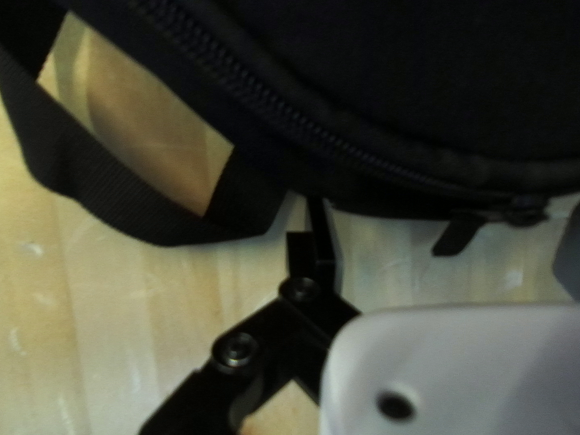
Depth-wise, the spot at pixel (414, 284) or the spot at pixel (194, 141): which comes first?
the spot at pixel (194, 141)

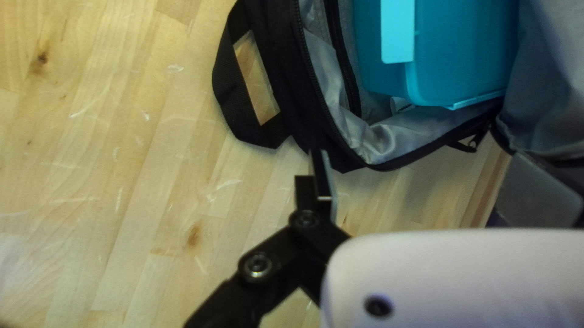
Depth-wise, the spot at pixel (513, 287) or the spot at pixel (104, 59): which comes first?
the spot at pixel (513, 287)

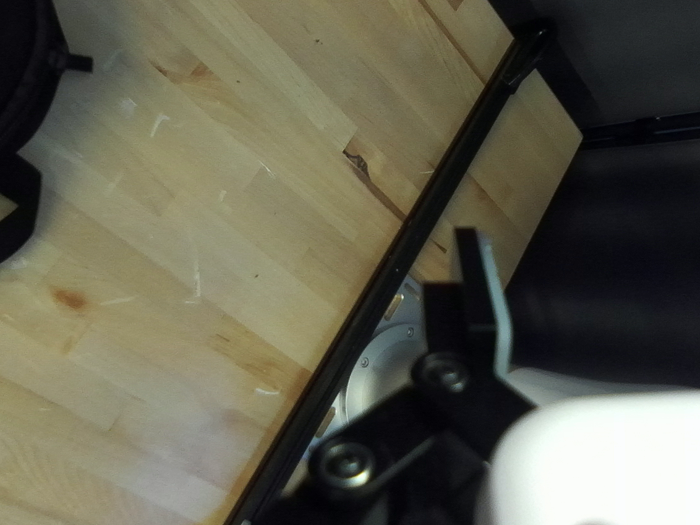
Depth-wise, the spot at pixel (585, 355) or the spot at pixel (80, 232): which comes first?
the spot at pixel (80, 232)

